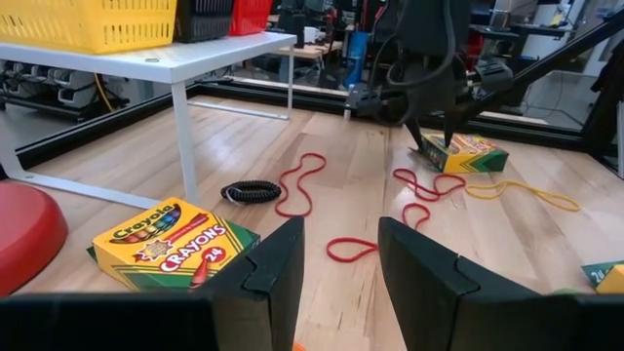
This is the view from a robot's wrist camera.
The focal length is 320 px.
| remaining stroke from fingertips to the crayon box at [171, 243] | 98mm |
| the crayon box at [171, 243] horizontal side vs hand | Left |
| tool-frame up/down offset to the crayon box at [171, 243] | Down 65mm |
